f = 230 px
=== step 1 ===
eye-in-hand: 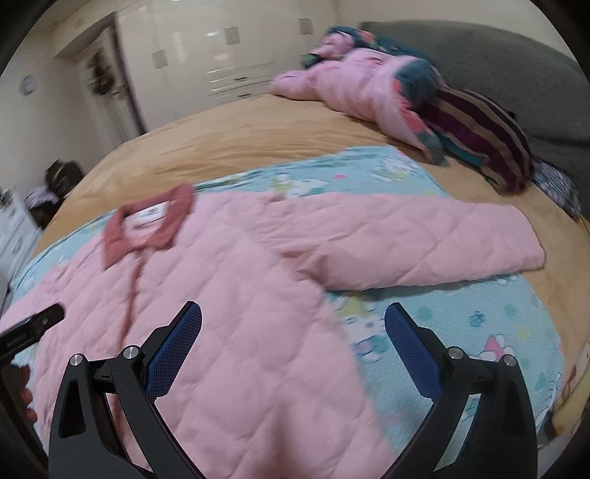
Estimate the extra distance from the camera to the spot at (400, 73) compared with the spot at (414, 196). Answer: 53 millimetres
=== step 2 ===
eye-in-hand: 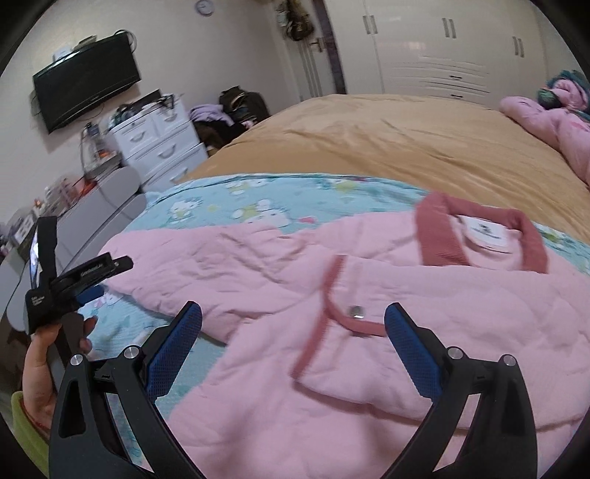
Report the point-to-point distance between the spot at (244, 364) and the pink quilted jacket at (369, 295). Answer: 141 millimetres
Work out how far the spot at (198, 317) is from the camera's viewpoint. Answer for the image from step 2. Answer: 103 millimetres
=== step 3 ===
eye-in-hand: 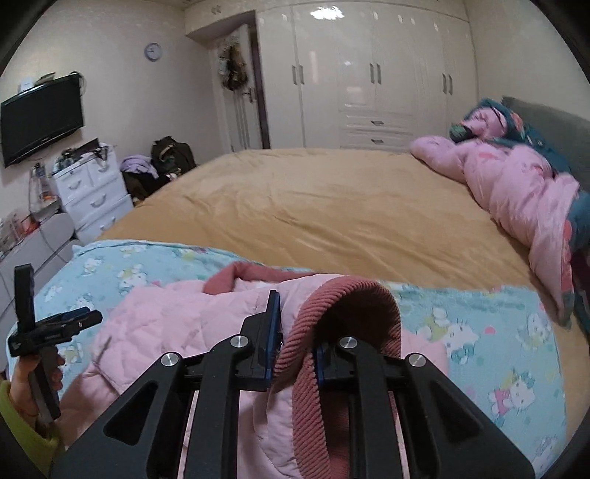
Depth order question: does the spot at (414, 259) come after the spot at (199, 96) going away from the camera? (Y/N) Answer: N
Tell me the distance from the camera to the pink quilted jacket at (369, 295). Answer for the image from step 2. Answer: 203 millimetres
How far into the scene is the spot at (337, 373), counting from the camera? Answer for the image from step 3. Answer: 69 millimetres
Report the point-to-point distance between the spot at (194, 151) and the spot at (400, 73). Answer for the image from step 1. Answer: 643 millimetres
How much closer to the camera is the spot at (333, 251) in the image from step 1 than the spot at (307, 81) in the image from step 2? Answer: 1998 millimetres
